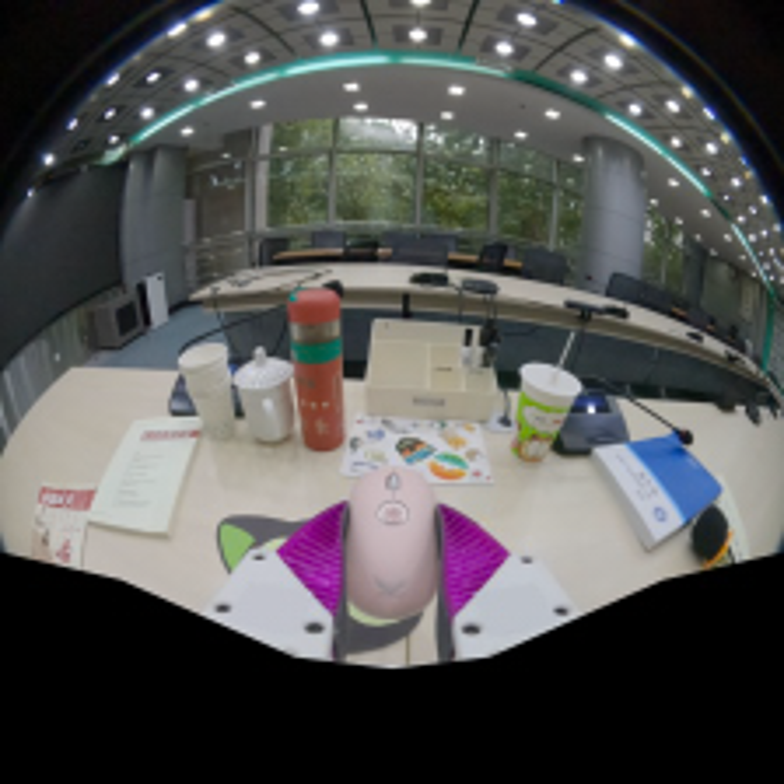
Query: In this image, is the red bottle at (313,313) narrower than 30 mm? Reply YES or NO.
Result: NO
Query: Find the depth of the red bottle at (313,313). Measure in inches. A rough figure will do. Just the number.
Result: 13
